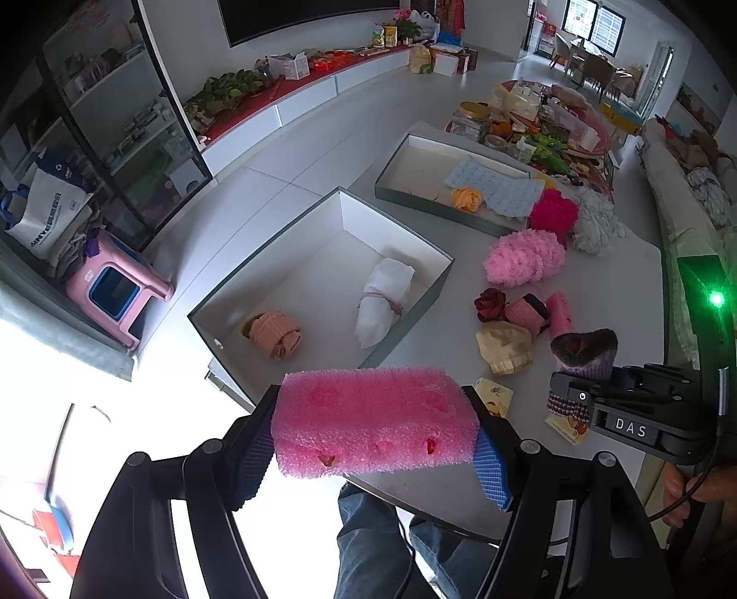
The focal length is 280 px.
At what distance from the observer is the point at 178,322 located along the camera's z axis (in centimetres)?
102.0

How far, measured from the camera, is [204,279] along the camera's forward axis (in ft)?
3.599

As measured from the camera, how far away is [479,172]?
524 millimetres

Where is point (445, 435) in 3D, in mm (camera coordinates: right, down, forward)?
(25, 40, 85)

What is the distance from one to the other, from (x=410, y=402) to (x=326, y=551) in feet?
3.246

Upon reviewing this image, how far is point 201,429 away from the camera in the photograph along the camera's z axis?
2.809 ft

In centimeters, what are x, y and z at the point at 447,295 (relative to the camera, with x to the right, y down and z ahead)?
(11.8, -3.1, 42.5)

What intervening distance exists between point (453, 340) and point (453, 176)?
0.339 meters

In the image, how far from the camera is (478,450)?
0.086 metres

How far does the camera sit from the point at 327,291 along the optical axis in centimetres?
42.8

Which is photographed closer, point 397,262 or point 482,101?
point 397,262

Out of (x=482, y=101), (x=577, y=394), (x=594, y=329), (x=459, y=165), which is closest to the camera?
(x=577, y=394)

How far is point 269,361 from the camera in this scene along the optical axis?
1.258 feet

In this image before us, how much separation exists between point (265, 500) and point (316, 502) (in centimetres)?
18.4

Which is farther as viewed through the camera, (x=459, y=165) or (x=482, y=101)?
(x=482, y=101)

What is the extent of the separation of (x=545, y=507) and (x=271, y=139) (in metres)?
1.950

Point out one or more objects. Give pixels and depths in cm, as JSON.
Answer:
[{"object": "deep box", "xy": [295, 258], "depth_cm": 42.5}, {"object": "pink foam block", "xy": [373, 421], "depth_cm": 8.8}, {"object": "white table", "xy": [613, 272], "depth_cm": 44.5}, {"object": "peach knitted roll", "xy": [277, 334], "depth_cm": 34.8}]

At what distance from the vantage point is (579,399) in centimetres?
15.5
